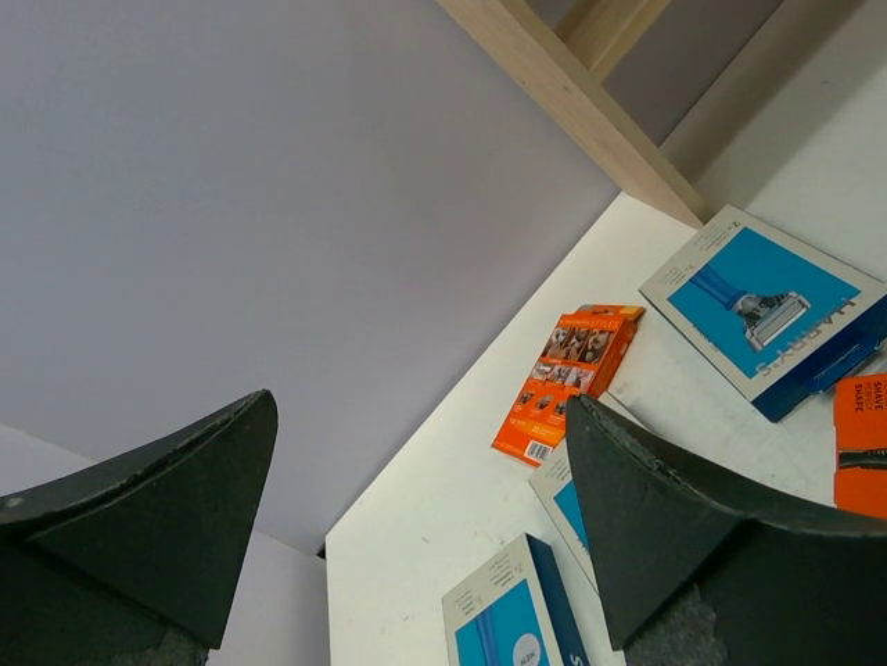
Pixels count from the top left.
<question>how much to nudge the hand left or right for the orange pack seen at (584, 353)
Reply in plain English.</question>
<answer>I need to move sideways to line up with the orange pack seen at (584, 353), and the move is 14.9 cm right.</answer>
<question>What is the distance between the camera and the orange pack seen at (584, 353)? Reply in plain English.</question>
<answer>The distance from the camera to the orange pack seen at (584, 353) comes out to 56.2 cm.</answer>
